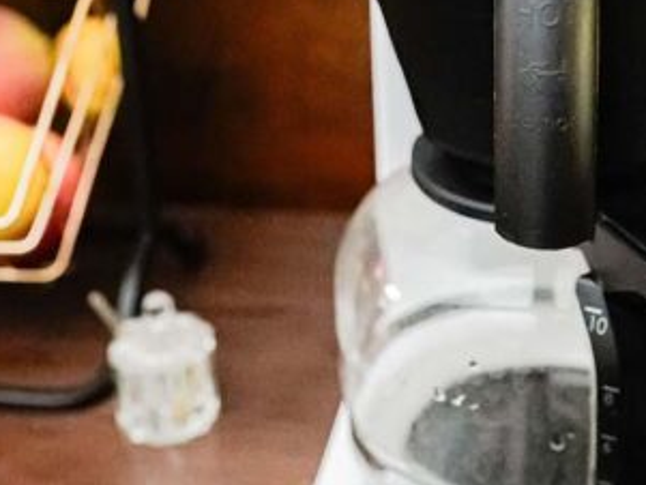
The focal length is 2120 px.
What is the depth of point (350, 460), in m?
0.708
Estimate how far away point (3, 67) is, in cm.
80.8
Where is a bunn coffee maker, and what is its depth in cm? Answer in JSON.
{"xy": [559, 11], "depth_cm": 55.3}
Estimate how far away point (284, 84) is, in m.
0.922
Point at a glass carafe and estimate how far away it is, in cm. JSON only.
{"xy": [468, 368], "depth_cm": 72.2}
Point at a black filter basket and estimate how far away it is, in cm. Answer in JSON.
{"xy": [627, 52], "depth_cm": 61.2}
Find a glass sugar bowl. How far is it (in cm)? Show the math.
Location: (164, 374)
Edges: (157, 292), (170, 443)
Span in pixels = sqrt((170 - 157)^2 + (443 - 292)^2) = 152 px
Real span: about 5.4 cm
Distance from the camera = focal length * real span / span in pixels = 2120 * 5.4 / 152 = 75.3 cm
